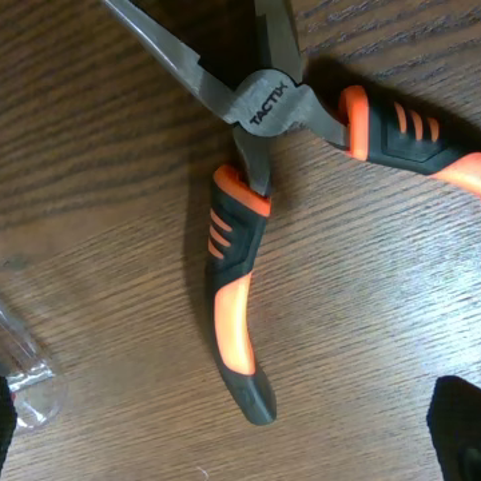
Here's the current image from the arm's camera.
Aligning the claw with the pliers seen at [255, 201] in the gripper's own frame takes 0.9 cm right and 3.3 cm up.
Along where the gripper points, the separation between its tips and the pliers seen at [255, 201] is 3.5 cm.
